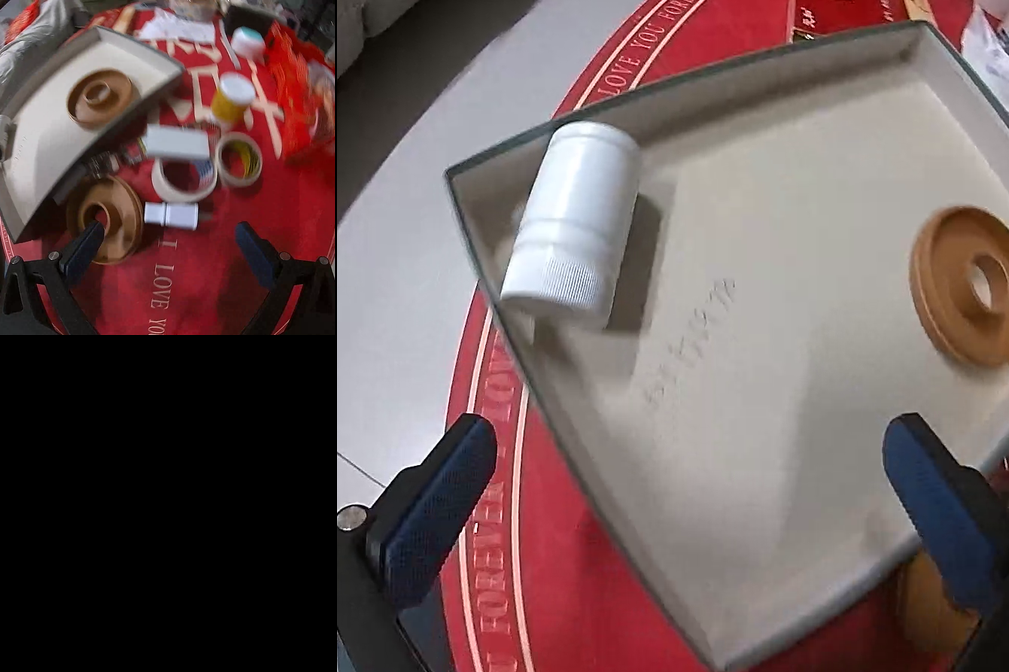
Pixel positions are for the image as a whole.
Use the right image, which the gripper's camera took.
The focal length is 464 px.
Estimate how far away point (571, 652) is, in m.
0.135
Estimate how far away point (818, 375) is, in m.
0.183
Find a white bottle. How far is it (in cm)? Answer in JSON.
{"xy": [573, 225], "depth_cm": 15.4}
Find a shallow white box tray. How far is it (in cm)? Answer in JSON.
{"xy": [776, 194], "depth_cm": 21.0}
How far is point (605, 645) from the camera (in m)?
0.139
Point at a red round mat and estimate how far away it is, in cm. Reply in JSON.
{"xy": [625, 638], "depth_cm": 14.1}
